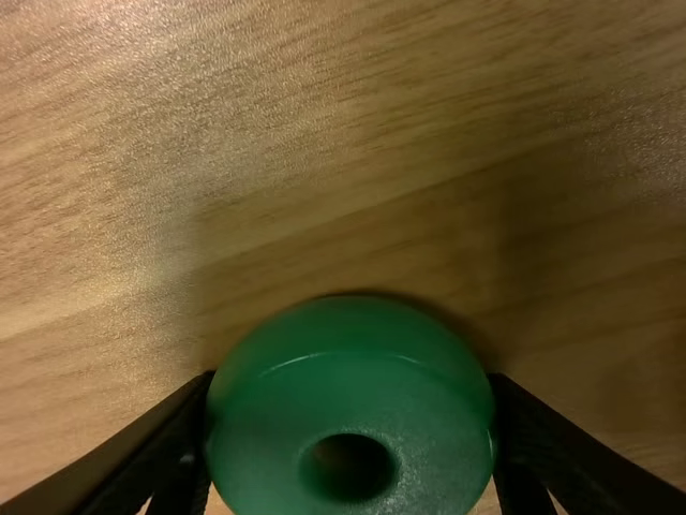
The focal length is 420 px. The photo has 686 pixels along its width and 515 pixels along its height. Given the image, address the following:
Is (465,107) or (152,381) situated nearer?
(465,107)

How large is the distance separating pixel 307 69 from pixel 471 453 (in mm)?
73

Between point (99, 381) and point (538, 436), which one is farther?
point (99, 381)

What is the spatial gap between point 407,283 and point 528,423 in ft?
0.11

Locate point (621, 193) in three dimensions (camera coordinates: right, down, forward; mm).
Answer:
(51, -12, 77)

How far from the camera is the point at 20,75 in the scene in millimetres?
68

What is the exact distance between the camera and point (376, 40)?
0.07 meters

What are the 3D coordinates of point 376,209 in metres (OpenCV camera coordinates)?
(0.006, -0.009, 0.078)

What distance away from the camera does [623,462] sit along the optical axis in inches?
2.28

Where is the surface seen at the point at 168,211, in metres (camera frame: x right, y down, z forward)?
(-0.033, -0.008, 0.078)

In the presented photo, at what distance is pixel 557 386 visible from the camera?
9.5 centimetres

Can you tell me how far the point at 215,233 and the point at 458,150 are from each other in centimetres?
4.7

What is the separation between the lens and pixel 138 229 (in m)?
0.08

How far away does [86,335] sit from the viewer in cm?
8.8

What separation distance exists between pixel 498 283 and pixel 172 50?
73 mm

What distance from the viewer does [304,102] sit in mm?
70

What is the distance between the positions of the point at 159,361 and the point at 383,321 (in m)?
0.05

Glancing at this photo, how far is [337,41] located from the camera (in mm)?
67

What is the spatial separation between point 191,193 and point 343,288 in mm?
34

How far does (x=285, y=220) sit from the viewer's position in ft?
0.26

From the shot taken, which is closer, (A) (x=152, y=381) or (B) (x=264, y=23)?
(B) (x=264, y=23)
